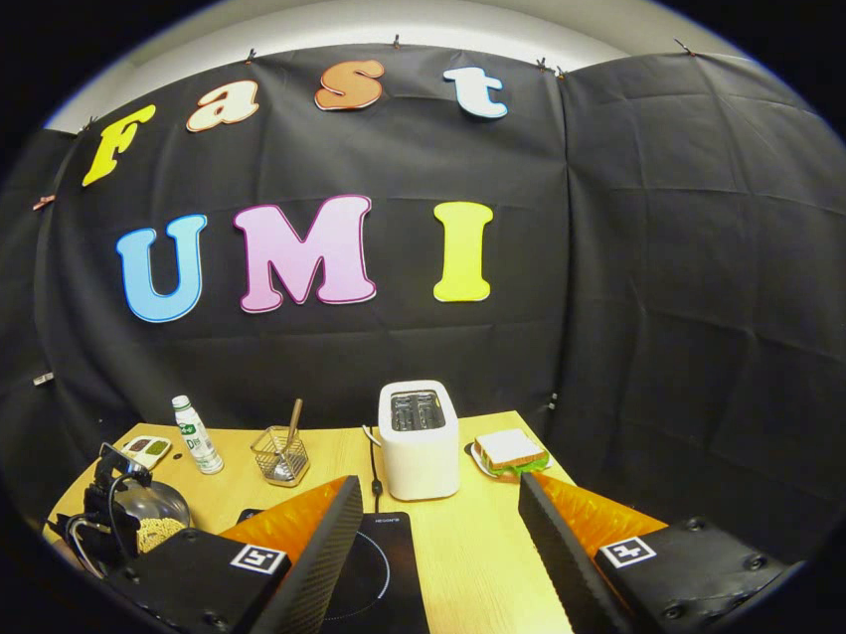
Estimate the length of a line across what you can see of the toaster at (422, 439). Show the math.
Physical span ≈ 12.2 cm
Edges: (379, 442), (458, 437)
Apparent span = √((458 - 379)² + (442 - 437)²) = 79 px
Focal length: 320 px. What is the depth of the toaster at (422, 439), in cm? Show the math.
Distance from the camera = focal length × physical span / apparent span = 320 × 12.2 / 79 = 49.4 cm
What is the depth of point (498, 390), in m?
1.003
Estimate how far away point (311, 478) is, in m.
0.560
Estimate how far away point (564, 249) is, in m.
0.932
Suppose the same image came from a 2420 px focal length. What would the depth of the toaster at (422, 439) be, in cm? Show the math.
Distance from the camera = focal length × physical span / apparent span = 2420 × 12.2 / 79 = 373.7 cm
